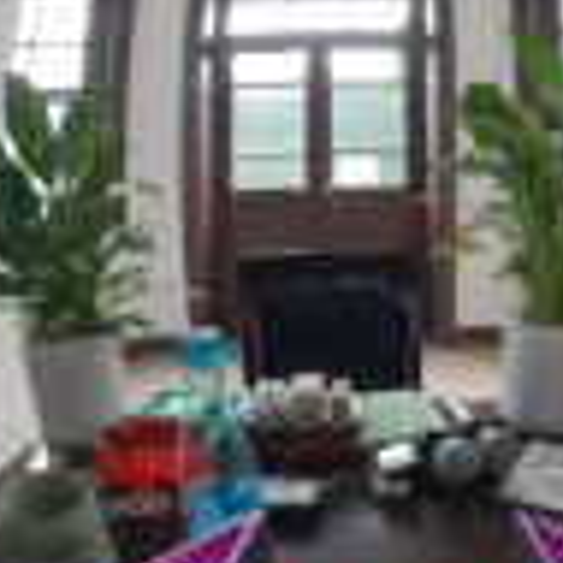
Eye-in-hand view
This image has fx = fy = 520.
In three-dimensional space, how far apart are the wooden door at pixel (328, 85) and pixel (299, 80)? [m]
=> Somewhere around 0.231 meters.
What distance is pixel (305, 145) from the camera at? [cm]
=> I'd say 384.7 centimeters.
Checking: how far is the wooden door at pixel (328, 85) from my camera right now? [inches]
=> About 146.9 inches.
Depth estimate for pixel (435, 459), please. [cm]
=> Roughly 52.0 centimeters.
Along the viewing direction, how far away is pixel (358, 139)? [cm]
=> It's roughly 378.6 centimeters from the lens.
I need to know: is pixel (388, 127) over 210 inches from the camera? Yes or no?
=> no
